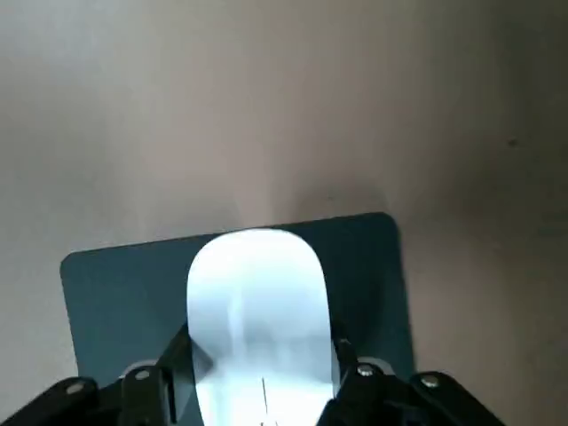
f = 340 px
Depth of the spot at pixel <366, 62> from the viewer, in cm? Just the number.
19.3

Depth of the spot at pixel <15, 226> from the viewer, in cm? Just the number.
21.9

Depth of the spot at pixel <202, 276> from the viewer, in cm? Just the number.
13.7

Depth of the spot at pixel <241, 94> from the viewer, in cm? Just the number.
20.1

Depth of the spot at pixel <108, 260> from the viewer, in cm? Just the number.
21.3

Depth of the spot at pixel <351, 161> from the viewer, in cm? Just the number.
19.7

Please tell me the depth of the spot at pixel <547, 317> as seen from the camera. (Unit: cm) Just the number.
19.1

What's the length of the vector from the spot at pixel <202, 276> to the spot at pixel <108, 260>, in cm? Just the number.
10.8

